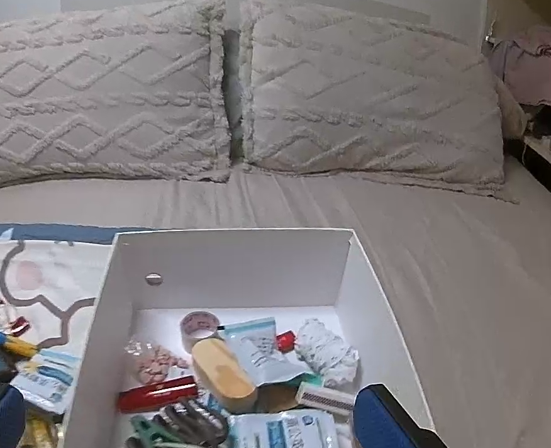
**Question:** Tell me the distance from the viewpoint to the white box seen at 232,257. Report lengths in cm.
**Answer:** 42.5 centimeters.

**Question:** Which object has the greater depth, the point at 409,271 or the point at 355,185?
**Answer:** The point at 355,185.

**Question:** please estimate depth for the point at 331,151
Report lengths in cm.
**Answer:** 80.2 centimeters.

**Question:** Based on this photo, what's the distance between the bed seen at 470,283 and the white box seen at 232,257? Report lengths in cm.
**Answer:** 39.7 centimeters.

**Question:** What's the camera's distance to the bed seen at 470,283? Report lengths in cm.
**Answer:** 56.9 centimeters.

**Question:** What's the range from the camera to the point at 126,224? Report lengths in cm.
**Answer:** 61.8 centimeters.

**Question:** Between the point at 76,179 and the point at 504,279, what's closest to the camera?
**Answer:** The point at 504,279.

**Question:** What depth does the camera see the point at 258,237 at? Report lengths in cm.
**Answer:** 41.6 centimeters.

